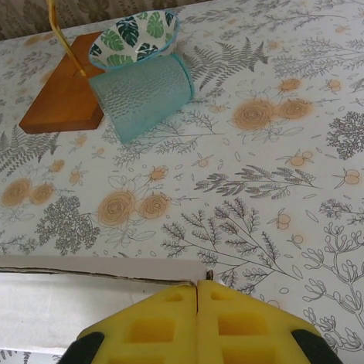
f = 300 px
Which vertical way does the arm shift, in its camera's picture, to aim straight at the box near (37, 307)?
down

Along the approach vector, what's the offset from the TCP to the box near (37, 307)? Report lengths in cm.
~1.0 cm

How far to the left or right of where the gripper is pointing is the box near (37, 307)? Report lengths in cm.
left by 5.7 cm

